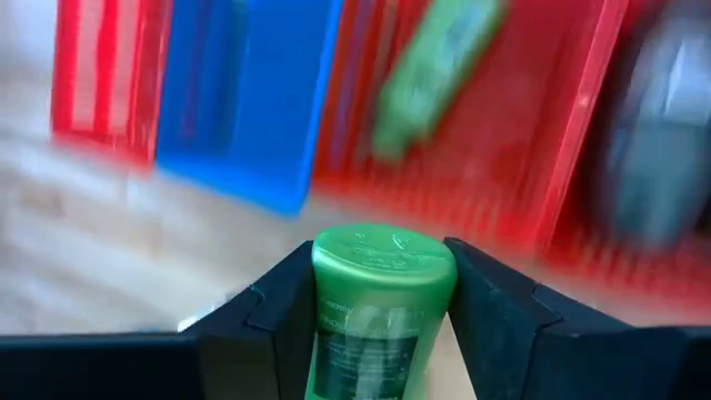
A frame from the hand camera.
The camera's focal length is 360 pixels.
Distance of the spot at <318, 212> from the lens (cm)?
25 centimetres
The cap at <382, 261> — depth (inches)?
3 inches
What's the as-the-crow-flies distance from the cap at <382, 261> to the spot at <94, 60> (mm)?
309 millimetres
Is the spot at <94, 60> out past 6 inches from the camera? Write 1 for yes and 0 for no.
1
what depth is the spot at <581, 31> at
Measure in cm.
16 centimetres
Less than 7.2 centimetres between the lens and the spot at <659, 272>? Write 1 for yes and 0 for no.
0
